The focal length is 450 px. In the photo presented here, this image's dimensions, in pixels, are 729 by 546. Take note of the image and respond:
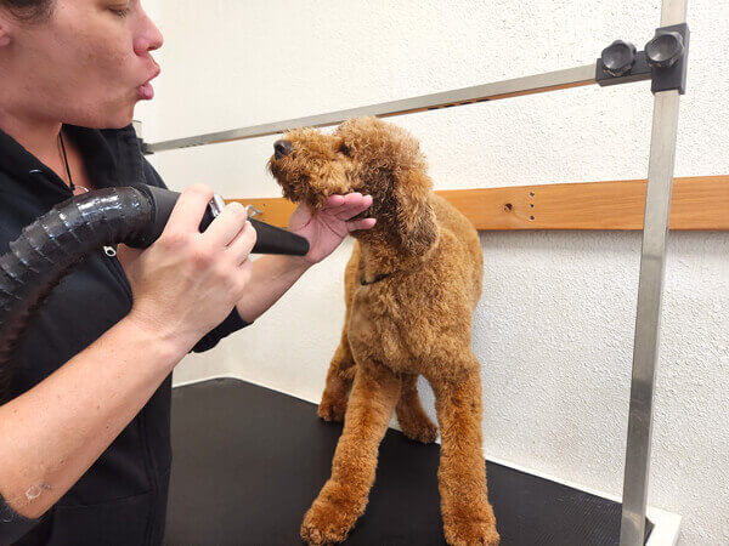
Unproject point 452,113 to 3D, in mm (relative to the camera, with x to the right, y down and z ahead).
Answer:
(219, -396, 1104)

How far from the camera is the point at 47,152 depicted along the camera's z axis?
63 cm

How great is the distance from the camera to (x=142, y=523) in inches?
26.0

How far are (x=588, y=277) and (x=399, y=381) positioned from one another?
1.54 ft

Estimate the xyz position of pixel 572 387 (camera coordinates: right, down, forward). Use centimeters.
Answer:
(47, 26, 100)

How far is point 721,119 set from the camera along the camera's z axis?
2.68ft

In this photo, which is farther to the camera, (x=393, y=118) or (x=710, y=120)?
(x=393, y=118)

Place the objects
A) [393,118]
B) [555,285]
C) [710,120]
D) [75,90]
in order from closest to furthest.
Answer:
[75,90], [710,120], [555,285], [393,118]

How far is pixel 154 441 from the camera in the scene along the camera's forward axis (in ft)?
2.28

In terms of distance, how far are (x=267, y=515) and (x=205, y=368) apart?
1.04 meters

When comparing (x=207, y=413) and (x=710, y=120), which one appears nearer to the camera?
(x=710, y=120)

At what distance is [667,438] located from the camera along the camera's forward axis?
894 millimetres

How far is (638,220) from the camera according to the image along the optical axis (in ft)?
2.84

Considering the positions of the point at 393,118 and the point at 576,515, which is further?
the point at 393,118

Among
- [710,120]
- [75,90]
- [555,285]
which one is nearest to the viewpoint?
[75,90]

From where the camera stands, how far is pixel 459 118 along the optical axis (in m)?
1.10

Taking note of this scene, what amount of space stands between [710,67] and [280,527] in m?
1.16

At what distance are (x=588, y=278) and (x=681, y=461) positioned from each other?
0.40 m

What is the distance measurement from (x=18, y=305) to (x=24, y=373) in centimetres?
25

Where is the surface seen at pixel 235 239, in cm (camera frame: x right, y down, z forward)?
(-13, -3, 44)

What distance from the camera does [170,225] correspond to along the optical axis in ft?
1.30

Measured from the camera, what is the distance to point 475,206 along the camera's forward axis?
1.06 meters

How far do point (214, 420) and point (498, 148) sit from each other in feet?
3.56
